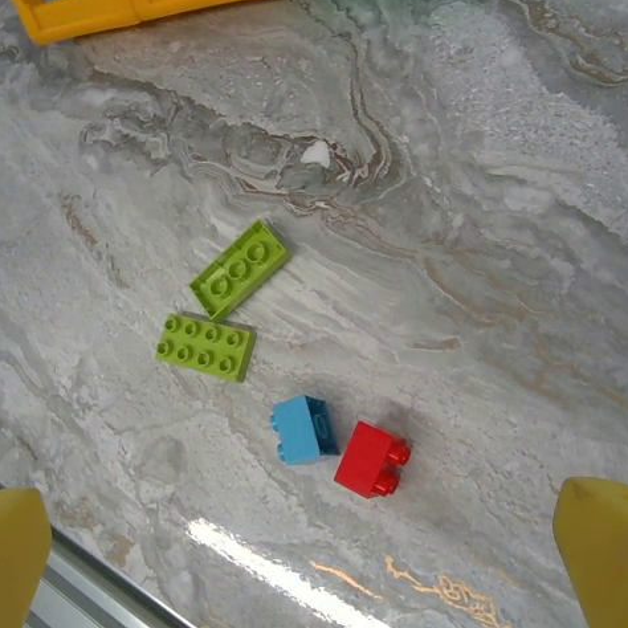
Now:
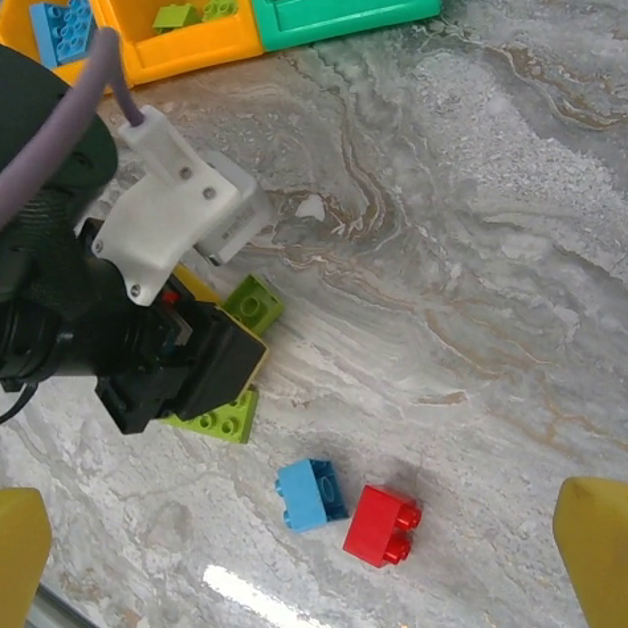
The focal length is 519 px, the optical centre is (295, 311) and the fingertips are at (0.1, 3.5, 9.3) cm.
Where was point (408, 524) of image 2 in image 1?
[398, 459]
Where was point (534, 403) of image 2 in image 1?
[526, 351]
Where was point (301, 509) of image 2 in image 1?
[295, 442]
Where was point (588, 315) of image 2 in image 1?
[584, 269]
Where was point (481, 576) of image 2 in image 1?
[464, 511]
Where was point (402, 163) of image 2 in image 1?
[410, 113]
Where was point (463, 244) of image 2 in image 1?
[466, 195]
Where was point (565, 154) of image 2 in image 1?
[573, 109]
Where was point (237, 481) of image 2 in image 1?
[232, 418]
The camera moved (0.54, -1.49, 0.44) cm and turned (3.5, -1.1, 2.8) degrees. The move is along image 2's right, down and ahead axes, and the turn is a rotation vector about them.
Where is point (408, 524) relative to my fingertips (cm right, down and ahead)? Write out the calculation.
Match in image 1: (398, 459)
Lens distortion: small
With the camera's turn undone = (398, 459) rotated by (-3.5, 1.1, -2.8) degrees = (419, 489)
Disparity in y = 489 - 524 = -35 px
Pixels from centre = 489 - 311 = 178 px
Depth = (focal length * move down - pixels from centre * move ahead) / disparity = (519 * (-1.49) - 178 * 0.44) / (-35) = (-773.31 - 78.32) / (-35) = -851.63 / (-35) = 24.3 cm
Right of the camera = (x - centre x) * depth / focal length = (408 - 295) * 24.3 / 519 = 5.3 cm
Down from the camera = (y - centre y) * depth / focal length = (524 - 311) * 24.3 / 519 = 10.0 cm
Offset = (right, down, depth) - fingertips = (5.3, 10.0, 24.3) - (0.1, 3.5, 9.3) = (5.2, 6.5, 15.0) cm
Between the fingers? no
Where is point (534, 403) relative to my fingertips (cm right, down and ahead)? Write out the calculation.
Match in image 1: (526, 351)
Lens distortion: small
With the camera's turn undone = (526, 351) rotated by (-3.5, 1.1, -2.8) degrees = (542, 372)
Disparity in y = 372 - 403 = -31 px
Pixels from centre = 372 - 311 = 61 px
Depth = (focal length * move down - pixels from centre * move ahead) / disparity = (519 * (-1.49) - 61 * 0.44) / (-31) = (-773.31 - 26.84) / (-31) = -800.15 / (-31) = 25.8 cm
Right of the camera = (x - centre x) * depth / focal length = (534 - 295) * 25.8 / 519 = 11.9 cm
Down from the camera = (y - centre y) * depth / focal length = (403 - 311) * 25.8 / 519 = 4.6 cm
Offset = (right, down, depth) - fingertips = (11.9, 4.6, 25.8) - (0.1, 3.5, 9.3) = (11.8, 1.1, 16.5) cm
Between the fingers? no
